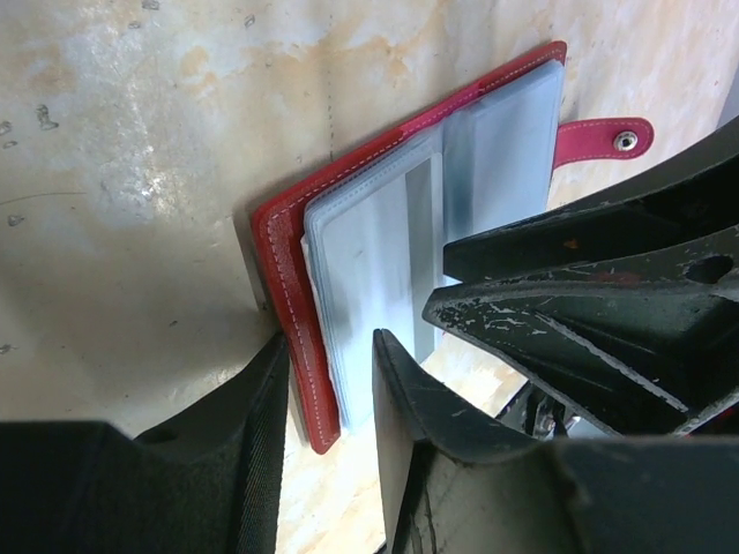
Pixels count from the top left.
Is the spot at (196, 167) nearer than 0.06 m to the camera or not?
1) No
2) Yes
1)

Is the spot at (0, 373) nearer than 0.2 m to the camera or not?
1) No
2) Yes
2)

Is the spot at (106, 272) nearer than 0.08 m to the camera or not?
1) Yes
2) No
2)

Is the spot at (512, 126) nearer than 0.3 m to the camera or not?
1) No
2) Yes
2)

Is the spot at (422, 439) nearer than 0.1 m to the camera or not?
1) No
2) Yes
2)

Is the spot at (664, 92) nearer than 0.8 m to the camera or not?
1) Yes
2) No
1)

